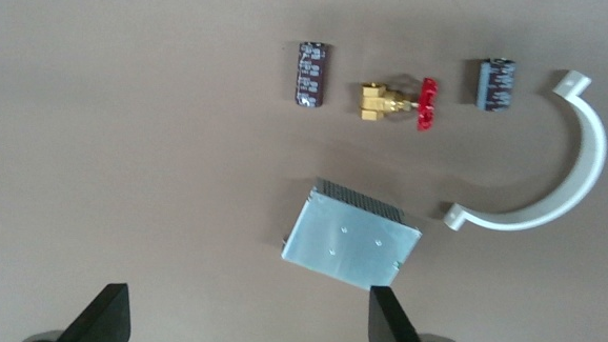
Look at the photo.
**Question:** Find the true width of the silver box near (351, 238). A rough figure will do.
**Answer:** 13 centimetres

